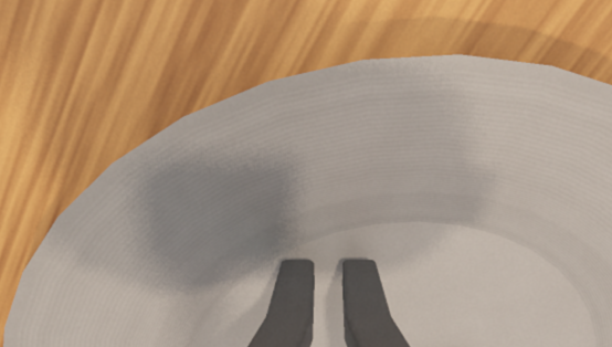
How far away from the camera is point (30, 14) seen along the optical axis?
11.5cm

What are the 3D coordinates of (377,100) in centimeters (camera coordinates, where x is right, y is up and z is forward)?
(1.6, 1.6, 10.9)

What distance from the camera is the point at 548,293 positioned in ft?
0.491

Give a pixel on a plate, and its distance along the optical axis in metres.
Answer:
(463,232), 0.139 metres

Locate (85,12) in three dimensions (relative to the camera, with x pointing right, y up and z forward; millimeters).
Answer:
(-50, 37, 114)

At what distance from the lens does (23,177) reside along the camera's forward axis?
134mm

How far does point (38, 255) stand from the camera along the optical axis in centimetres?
12.7

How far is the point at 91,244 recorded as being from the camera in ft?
0.416

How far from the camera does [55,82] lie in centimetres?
12.2

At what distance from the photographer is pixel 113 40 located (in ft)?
0.385

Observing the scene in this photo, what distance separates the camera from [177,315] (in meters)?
0.148
